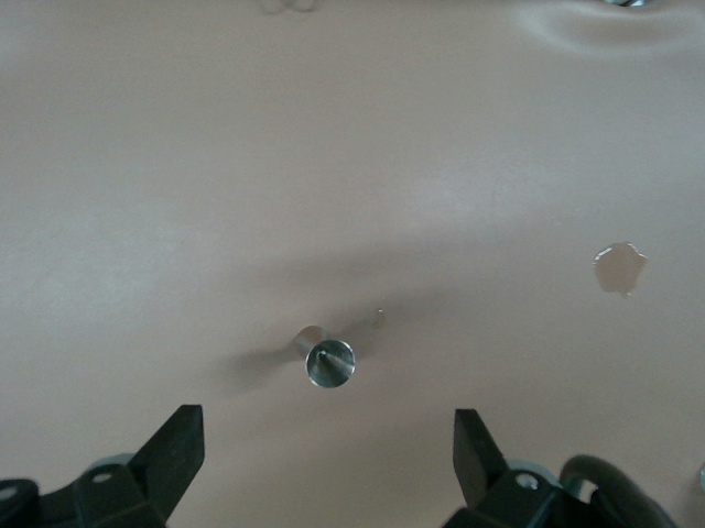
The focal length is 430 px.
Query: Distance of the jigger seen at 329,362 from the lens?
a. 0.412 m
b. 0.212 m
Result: a.
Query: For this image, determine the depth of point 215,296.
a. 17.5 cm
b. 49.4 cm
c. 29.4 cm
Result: b.
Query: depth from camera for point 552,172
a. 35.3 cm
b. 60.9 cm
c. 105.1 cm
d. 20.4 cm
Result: b.
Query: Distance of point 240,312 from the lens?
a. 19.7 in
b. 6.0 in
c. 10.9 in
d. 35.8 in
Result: a.
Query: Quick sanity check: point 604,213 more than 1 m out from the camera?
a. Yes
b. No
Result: b.
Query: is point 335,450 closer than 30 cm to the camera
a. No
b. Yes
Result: a.
